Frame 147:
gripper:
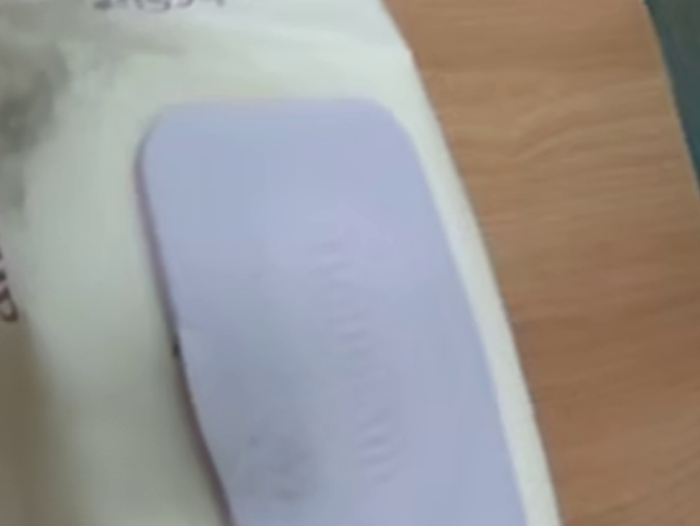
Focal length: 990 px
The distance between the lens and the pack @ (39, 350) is 174mm.
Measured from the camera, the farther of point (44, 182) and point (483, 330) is point (483, 330).
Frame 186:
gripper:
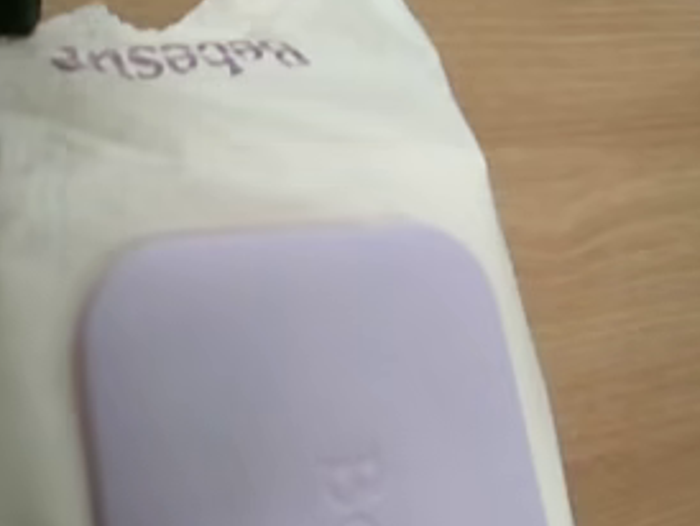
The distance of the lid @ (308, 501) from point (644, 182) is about 208mm.
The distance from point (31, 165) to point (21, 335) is 23mm.
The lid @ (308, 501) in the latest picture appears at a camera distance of 125mm.
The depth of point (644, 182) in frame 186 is 305mm.
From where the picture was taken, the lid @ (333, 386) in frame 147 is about 190mm away.
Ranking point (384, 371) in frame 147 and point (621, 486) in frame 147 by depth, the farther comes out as point (621, 486) in frame 147.
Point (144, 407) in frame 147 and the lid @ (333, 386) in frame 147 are 37mm apart.
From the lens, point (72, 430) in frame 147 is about 172mm away.
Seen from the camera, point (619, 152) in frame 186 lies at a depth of 301mm.
